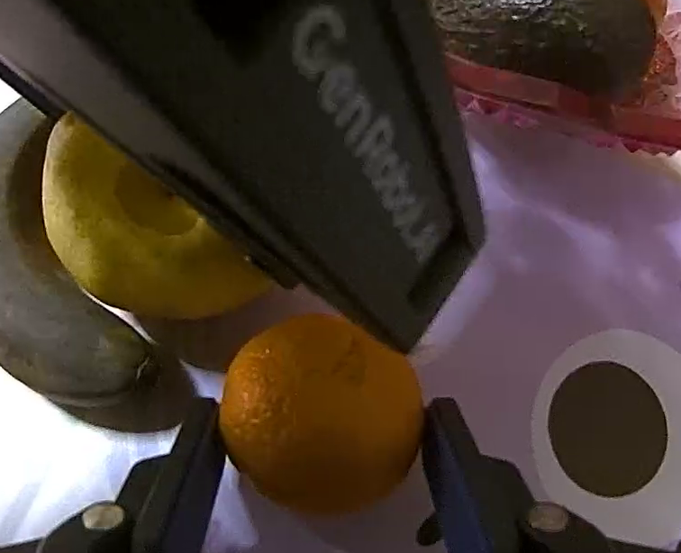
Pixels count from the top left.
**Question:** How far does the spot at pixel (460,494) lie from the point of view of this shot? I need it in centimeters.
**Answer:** 9.1

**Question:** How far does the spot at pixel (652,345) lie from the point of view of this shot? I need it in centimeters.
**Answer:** 15.7

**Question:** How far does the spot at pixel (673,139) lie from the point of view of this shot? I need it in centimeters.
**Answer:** 10.9

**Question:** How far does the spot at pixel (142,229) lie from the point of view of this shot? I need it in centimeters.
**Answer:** 12.0

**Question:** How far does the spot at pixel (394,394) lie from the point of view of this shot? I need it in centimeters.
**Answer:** 11.0

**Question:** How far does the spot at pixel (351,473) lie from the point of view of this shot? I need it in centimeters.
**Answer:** 10.3

